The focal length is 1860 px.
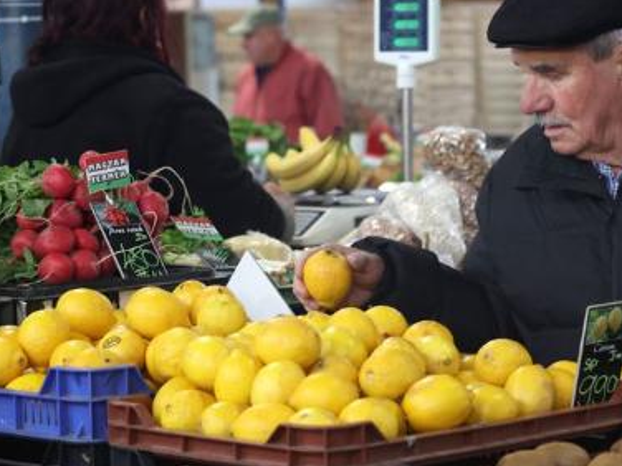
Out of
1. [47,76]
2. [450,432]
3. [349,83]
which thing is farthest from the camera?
[349,83]

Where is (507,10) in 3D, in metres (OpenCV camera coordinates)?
(0.38, -0.43, 3.59)

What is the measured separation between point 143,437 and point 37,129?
2.77 metres

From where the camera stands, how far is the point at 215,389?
289 centimetres

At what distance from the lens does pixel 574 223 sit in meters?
3.70

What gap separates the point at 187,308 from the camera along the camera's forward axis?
132 inches

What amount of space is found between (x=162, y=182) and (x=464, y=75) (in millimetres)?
6209

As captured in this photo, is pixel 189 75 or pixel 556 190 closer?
pixel 556 190

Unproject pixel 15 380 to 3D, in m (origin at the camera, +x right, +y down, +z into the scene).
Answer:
(-0.49, 0.24, 3.08)

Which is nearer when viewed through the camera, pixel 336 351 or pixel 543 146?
pixel 336 351

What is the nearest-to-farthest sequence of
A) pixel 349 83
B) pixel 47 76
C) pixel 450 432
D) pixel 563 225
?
pixel 450 432 → pixel 563 225 → pixel 47 76 → pixel 349 83

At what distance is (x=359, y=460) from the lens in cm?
256

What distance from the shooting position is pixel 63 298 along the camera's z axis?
11.0 feet

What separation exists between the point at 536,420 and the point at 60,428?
2.43 feet

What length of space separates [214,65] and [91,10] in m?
7.57

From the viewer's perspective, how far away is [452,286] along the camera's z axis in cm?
372

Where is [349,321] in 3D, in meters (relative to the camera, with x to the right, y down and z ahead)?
(0.06, 0.15, 3.09)

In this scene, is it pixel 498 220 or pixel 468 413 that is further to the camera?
pixel 498 220

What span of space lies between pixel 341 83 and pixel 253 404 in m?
9.41

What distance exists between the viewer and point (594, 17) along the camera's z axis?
3553 mm

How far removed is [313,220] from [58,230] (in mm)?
2110

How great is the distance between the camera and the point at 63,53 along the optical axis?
5.37m

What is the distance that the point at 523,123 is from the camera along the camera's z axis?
36.6 ft
